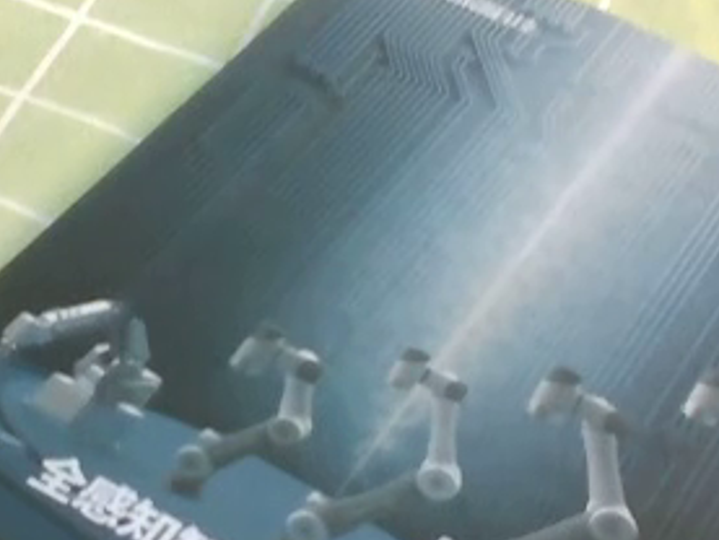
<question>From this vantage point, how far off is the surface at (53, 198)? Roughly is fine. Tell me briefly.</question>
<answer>Depth: 436 millimeters.</answer>
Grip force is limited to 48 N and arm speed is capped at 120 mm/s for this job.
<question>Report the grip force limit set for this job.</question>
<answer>The grip force limit is 48 N.</answer>
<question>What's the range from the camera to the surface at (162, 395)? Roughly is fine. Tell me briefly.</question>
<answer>397 millimeters, roughly.</answer>
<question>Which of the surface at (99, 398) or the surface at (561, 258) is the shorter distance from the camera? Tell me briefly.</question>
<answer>The surface at (99, 398) is closer.</answer>
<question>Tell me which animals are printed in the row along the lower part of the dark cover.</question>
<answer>The row printed there shows robot arms, not animals.</answer>
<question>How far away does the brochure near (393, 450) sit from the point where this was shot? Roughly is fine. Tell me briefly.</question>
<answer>403 millimeters.</answer>
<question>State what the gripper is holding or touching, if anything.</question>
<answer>No gripper is visible in the photo, and nothing can be seen being held.</answer>
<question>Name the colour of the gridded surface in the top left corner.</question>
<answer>The gridded surface is light yellowish green with white lines.</answer>
